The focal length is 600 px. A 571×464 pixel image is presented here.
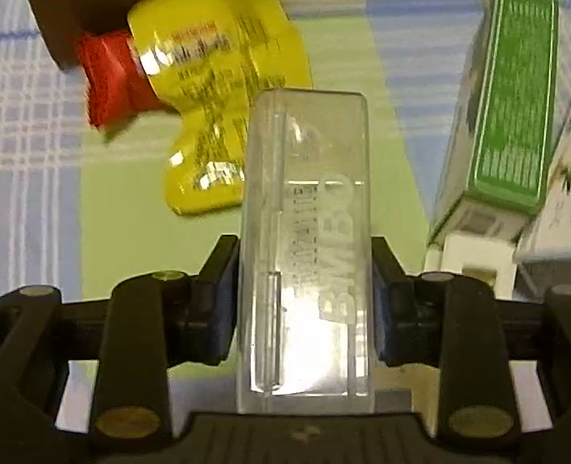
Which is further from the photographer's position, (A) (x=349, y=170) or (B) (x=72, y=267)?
(B) (x=72, y=267)

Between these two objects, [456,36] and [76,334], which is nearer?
[76,334]

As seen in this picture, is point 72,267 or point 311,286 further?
point 72,267

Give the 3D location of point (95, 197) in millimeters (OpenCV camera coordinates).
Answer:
(-82, -13, 251)

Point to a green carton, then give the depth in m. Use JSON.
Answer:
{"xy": [511, 109], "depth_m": 0.215}

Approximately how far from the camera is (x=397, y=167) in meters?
0.267

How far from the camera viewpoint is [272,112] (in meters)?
0.141

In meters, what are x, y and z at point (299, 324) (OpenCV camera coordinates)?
(0.003, 0.020, 0.128)

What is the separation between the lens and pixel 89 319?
10.2 centimetres

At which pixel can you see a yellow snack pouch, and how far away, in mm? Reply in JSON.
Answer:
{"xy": [208, 69], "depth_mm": 254}

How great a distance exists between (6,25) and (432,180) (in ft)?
0.748

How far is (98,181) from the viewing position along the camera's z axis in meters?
0.253

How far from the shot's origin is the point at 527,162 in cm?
20.6

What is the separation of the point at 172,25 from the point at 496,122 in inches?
5.67

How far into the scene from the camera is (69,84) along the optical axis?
0.882ft

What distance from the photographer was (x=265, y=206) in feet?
0.443

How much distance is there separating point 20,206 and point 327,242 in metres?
0.169

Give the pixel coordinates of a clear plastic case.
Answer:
(306, 238)

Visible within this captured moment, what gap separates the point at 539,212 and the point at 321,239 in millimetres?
110

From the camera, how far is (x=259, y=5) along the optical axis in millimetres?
277
